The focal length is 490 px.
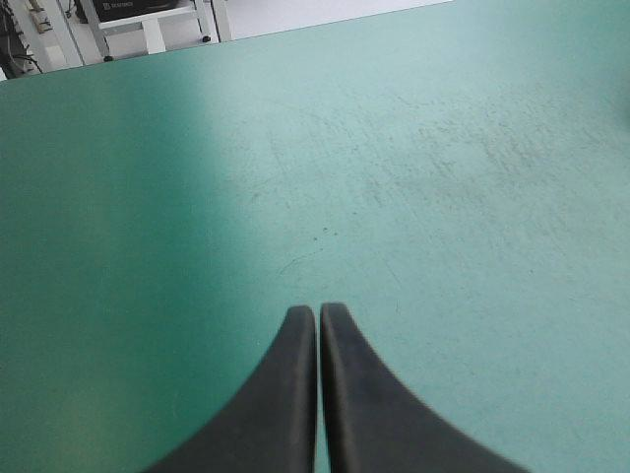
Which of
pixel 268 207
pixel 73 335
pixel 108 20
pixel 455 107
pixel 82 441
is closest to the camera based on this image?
pixel 82 441

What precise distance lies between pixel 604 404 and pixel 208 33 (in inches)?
110.52

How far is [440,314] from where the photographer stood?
0.314m

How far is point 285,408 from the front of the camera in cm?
7.4

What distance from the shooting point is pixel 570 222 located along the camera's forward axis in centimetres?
36.8

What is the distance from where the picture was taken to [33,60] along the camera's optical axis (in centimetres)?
198.9

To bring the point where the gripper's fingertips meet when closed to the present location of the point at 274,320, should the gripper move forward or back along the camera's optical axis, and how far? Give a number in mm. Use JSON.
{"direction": "forward", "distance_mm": 202}

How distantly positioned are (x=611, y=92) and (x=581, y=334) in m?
0.321

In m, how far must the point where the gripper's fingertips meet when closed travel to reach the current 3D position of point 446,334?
0.205

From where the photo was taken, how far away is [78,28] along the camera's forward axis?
2915 mm

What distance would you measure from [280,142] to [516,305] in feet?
0.890

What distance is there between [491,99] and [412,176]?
0.161 meters

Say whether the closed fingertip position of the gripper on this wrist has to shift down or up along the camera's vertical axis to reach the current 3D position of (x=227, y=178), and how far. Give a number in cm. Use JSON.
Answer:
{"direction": "up", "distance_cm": 6.2}

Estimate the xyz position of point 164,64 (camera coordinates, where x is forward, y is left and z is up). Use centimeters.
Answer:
(65.9, 19.7, 19.9)

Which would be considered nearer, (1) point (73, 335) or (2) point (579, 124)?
(1) point (73, 335)

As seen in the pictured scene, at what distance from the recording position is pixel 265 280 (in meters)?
0.349

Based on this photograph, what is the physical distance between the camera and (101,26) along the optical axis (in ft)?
8.616

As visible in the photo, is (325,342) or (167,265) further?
(167,265)

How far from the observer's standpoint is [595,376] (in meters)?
0.274

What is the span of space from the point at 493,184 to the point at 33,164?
44.3 centimetres

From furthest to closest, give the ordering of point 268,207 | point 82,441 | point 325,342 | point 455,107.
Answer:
point 455,107, point 268,207, point 82,441, point 325,342

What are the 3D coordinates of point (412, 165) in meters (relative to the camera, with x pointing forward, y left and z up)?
(0.440, -0.092, 0.043)

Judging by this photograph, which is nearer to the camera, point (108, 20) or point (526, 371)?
point (526, 371)

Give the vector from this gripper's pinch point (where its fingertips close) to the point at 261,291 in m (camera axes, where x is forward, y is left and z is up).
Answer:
(0.222, 0.036, -0.024)

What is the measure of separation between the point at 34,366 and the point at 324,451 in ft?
0.634

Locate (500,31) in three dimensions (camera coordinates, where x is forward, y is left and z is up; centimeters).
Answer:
(64.1, -24.7, 23.7)

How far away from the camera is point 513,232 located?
0.365 meters
